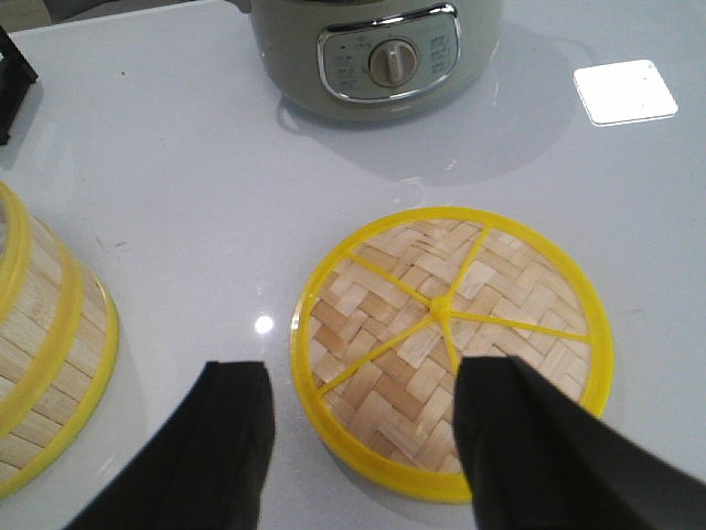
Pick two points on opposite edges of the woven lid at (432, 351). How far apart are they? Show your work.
True span ~ 22.0 cm
Endpoints: (317, 429), (570, 260)
Span in the image = sqrt((570 - 317)**2 + (429 - 260)**2) = 304 px
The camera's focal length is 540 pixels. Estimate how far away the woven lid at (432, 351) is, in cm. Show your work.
Distance from the camera = focal length * true span / span in the image = 540 * 22.0 / 304 = 39.1 cm
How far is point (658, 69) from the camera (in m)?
0.539
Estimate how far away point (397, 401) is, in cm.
35.2
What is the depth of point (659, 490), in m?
0.067
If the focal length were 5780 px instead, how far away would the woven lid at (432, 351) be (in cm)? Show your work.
Distance from the camera = focal length * true span / span in the image = 5780 * 22.0 / 304 = 418.3 cm
